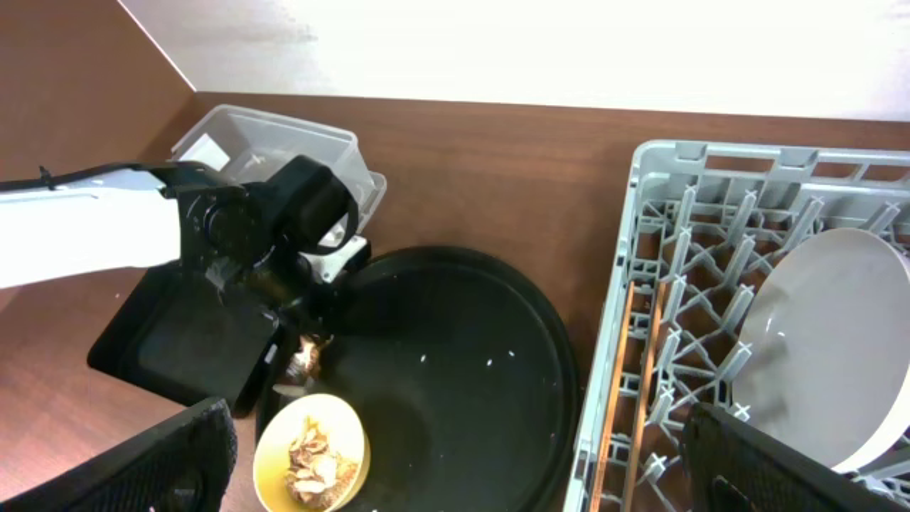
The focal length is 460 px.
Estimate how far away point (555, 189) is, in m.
0.627
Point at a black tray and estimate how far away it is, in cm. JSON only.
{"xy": [450, 361], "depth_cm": 52.5}
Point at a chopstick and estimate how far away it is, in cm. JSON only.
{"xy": [661, 286], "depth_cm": 49.2}
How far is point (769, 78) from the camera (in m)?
0.565
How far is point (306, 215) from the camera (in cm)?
40.3
